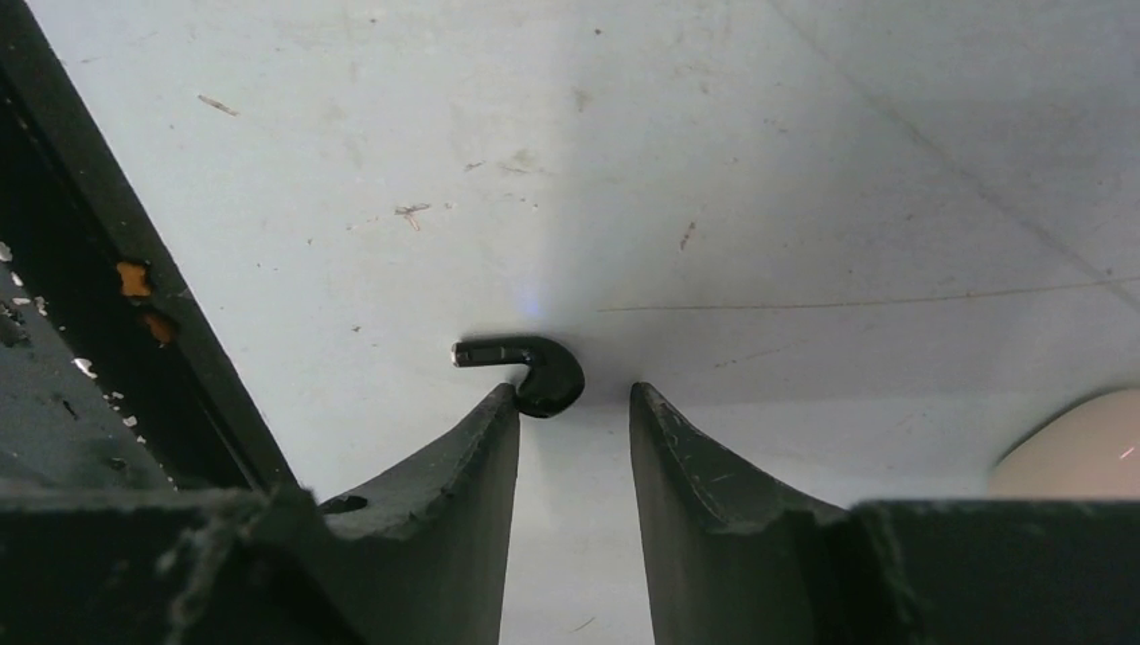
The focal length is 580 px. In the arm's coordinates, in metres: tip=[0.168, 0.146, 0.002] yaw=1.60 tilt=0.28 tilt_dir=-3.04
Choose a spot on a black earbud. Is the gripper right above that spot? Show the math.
Black earbud: at (551, 386)
Spot straight below the gripper: (572, 392)
Offset right in the picture ≈ -0.005 m
Offset up in the picture ≈ 0.004 m
Picture right, in the arm's axes = (cos(yaw), sin(yaw)) = (cos(1.60), sin(1.60)) = (-0.029, 1.000)
Picture up, in the arm's axes = (-sin(yaw), cos(yaw)) = (-1.000, -0.029)
Move = offset right × picture right + offset up × picture up = -0.005 × (-0.029, 1.000) + 0.004 × (-1.000, -0.029) = (-0.004, -0.005) m
Goal = tip + move = (0.168, 0.146) + (-0.004, -0.005) = (0.164, 0.141) m
Length of the move = √((-0.004)² + (-0.005)²) = 0.006 m
Lined up (within 0.02 m)? 0.006 < 0.02, so yes
